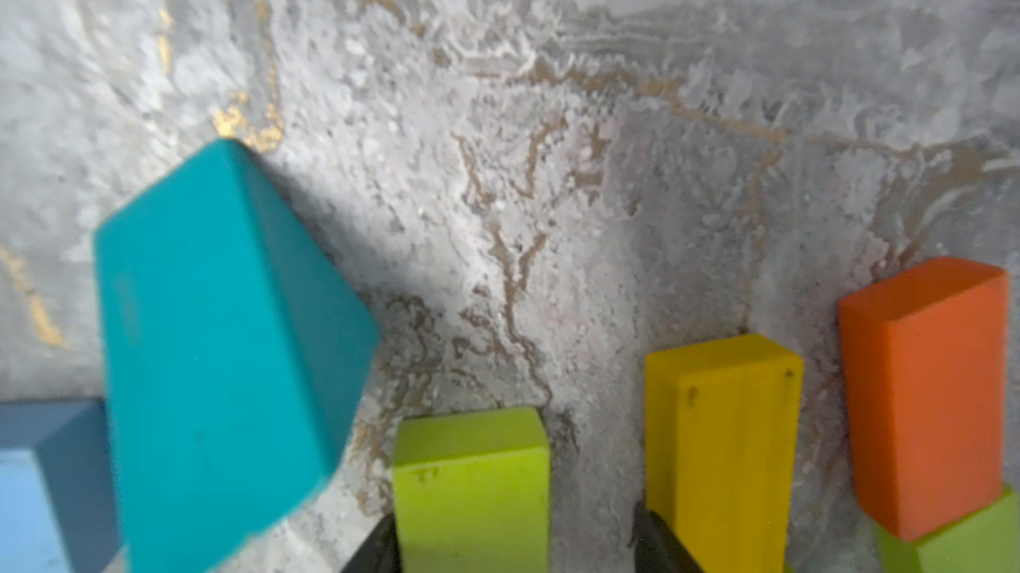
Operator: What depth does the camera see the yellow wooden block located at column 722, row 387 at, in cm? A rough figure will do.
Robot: 9 cm or so.
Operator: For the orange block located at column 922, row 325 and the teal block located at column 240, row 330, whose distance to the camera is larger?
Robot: The orange block is more distant.
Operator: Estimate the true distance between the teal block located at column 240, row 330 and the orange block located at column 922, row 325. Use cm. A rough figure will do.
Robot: My estimate is 13 cm.
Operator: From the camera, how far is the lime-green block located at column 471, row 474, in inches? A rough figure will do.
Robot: Approximately 3 in.
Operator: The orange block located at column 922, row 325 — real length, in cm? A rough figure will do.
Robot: around 6 cm
